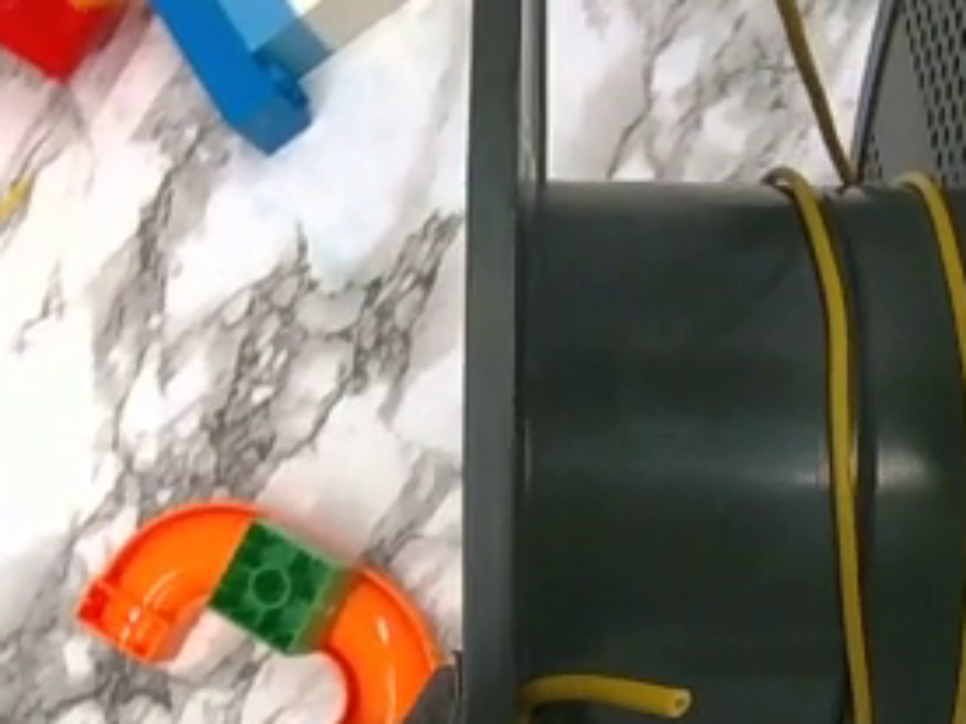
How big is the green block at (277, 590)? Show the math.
Real size ≈ 3.7 cm
Opposite edges: (228, 564), (330, 618)
Size in the image = √((330 − 228)² + (618 − 564)²) = 115 px
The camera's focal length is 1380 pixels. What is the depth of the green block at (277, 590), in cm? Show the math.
Depth = focal length × real size / size in the image = 1380 × 3.7 / 115 = 44.4 cm
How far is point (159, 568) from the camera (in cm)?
45.7
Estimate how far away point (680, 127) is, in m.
0.44
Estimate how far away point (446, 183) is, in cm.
45.5
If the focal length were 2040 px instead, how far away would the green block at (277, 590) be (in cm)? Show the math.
Depth = focal length × real size / size in the image = 2040 × 3.7 / 115 = 65.6 cm
